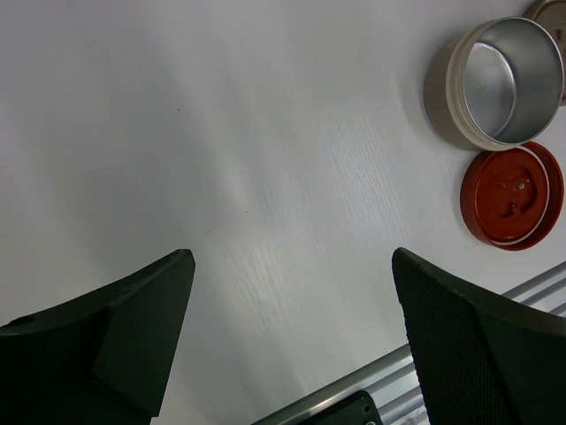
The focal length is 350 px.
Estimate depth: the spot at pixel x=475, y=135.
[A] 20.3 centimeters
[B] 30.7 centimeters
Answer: B
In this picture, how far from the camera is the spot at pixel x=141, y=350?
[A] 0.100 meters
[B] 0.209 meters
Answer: A
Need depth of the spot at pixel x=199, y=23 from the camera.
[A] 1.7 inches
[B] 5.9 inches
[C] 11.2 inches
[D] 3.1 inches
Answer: C
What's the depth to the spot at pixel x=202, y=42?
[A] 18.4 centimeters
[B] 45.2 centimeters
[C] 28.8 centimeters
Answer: C
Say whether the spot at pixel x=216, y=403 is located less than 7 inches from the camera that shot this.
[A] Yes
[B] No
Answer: B
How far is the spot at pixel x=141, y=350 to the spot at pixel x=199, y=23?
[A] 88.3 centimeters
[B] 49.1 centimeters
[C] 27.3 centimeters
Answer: C
